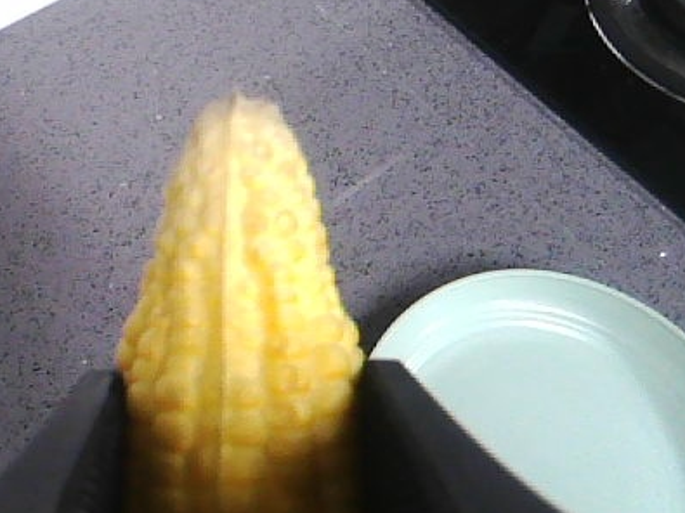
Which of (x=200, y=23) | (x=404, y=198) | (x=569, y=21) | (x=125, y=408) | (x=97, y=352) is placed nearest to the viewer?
(x=125, y=408)

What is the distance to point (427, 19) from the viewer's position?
0.572 meters

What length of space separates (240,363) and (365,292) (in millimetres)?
365

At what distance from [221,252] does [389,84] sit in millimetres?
450

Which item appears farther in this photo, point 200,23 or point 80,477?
point 200,23

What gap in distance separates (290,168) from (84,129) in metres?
0.406

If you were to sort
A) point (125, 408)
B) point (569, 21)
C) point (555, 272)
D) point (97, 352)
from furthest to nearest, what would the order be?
point (569, 21), point (555, 272), point (97, 352), point (125, 408)

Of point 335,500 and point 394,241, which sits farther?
point 394,241

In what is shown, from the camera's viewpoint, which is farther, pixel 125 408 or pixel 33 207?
pixel 33 207

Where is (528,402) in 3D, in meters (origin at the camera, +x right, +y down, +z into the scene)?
(0.090, 0.072, 0.446)

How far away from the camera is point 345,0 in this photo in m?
0.570

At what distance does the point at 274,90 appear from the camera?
525 mm

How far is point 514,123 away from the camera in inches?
21.24

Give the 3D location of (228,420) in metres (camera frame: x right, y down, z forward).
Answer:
(-0.013, 0.019, 0.102)

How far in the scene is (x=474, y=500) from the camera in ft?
0.269

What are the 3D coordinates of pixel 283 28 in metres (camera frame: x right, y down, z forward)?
(-0.038, -0.148, 0.551)

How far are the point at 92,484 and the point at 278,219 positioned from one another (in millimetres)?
40

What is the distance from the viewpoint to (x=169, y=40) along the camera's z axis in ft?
1.743

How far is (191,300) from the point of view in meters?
0.105

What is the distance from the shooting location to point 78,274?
447mm

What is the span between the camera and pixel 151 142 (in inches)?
19.43

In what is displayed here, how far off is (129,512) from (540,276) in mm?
374

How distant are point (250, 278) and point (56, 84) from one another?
0.440 metres
